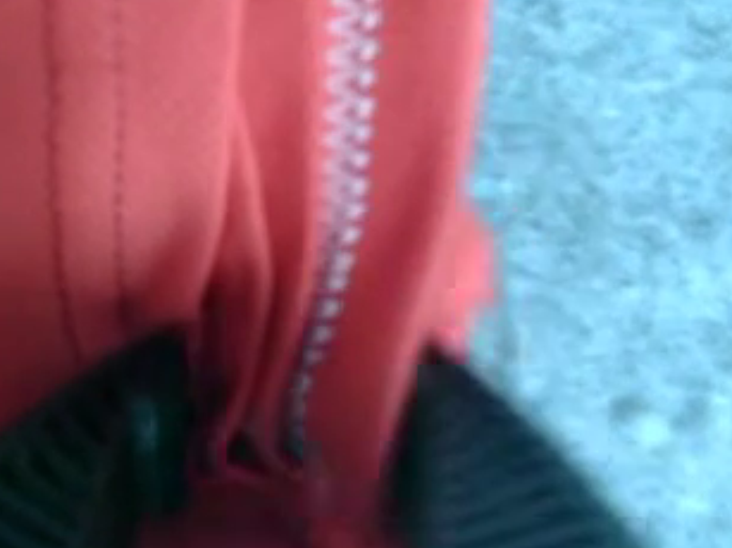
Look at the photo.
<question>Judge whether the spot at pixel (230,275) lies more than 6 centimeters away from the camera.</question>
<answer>Yes.</answer>
